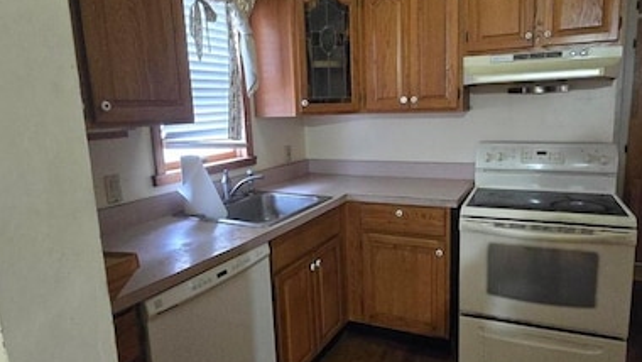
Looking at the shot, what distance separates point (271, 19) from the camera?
2.41 metres

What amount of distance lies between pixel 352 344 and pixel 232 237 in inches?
46.9

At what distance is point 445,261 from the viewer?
2.12 m

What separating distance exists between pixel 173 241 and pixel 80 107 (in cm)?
105

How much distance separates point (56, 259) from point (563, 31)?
7.48 ft

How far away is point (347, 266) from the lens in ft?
7.85

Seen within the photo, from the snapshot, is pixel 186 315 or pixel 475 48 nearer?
pixel 186 315

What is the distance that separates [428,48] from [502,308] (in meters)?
1.45

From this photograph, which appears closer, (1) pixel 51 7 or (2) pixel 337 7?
(1) pixel 51 7

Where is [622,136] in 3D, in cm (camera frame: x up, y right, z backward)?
(32, 219, -279)

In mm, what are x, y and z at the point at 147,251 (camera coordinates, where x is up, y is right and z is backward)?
(-245, -592, -1546)

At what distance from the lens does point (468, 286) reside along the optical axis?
2.01 meters

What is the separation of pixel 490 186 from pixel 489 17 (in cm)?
97

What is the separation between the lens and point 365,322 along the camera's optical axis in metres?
2.42

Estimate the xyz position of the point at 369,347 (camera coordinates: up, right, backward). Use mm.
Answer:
(-951, 293, -2389)

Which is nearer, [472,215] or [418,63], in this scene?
[472,215]

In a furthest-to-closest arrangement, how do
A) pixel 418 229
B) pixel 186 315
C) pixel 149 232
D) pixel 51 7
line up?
pixel 418 229, pixel 149 232, pixel 186 315, pixel 51 7

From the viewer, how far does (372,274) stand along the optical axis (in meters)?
2.35

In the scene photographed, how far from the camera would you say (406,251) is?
7.31 ft

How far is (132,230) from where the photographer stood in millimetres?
1824

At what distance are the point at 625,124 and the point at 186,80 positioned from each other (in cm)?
293

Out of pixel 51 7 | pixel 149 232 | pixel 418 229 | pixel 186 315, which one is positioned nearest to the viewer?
pixel 51 7

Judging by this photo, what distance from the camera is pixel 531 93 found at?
7.77ft
